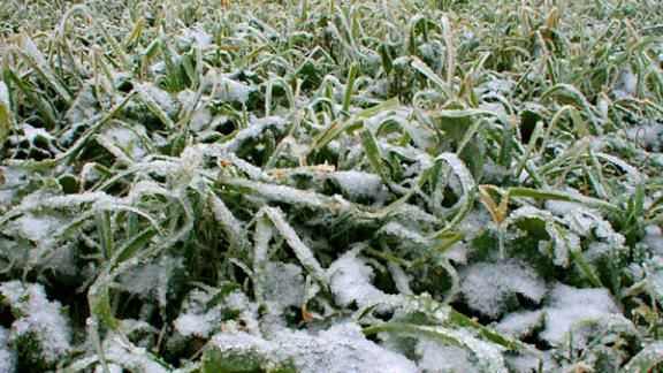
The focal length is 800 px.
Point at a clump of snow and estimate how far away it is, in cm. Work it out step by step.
Location: (498, 286)
Edges: (460, 288), (543, 282)
Size in the image = sqrt((543 - 460)**2 + (288 - 282)**2) = 83 px
Actual size ~ 5.5 cm
Distance from the camera = focal length * actual size / size in the image = 800 * 5.5 / 83 = 53.0 cm
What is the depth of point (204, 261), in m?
0.541
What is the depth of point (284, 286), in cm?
52.3
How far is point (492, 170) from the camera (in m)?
0.597
